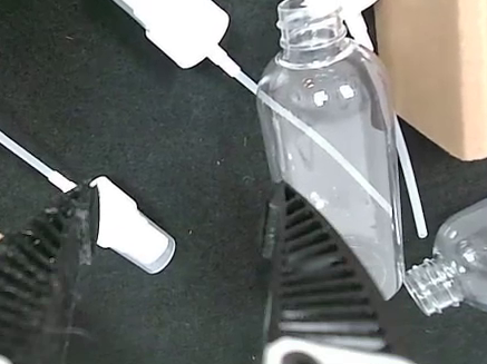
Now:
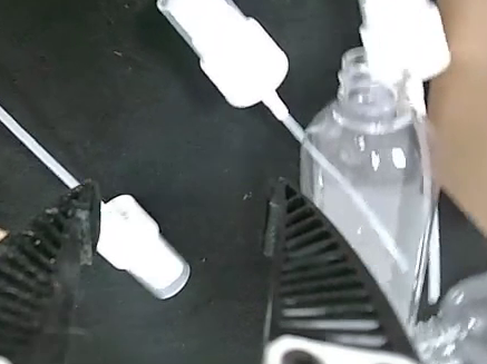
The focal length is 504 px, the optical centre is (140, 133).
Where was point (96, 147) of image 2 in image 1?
[65, 133]
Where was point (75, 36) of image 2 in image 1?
[25, 26]
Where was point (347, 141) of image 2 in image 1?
[296, 84]
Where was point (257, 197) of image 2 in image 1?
[231, 162]
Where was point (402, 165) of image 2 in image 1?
[351, 95]
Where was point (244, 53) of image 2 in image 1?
[184, 15]
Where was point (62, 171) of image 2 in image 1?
[37, 163]
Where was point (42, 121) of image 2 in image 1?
[9, 115]
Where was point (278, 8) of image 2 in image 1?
out of view
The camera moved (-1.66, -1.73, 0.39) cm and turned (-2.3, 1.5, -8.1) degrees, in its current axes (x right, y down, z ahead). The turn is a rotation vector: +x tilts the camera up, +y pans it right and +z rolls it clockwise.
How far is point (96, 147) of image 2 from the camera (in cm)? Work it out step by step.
Same point in image 1: (65, 133)
Lens distortion: small
Without the rotation = (65, 133) rotated by (2.3, -1.5, 8.1) degrees = (54, 101)
Shift in y = 101 - 147 = -46 px
Pixels from centre = 101 - 133 = -32 px
Depth = (focal length * move down - pixels from centre * move ahead) / shift = (504 * (-1.73) - (-32) * 0.39) / (-46) = (-871.92 - (-12.48)) / (-46) = -859.44 / (-46) = 18.7 cm
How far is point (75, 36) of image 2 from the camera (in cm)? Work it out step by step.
Same point in image 1: (25, 26)
Lens distortion: small
Without the rotation = (25, 26) rotated by (2.3, -1.5, 8.1) degrees = (28, -12)
Shift in y = -12 - 36 = -48 px
Pixels from centre = -12 - 133 = -145 px
Depth = (focal length * move down - pixels from centre * move ahead) / shift = (504 * (-1.73) - (-145) * 0.39) / (-48) = (-871.92 - (-56.55)) / (-48) = -815.37 / (-48) = 17.0 cm
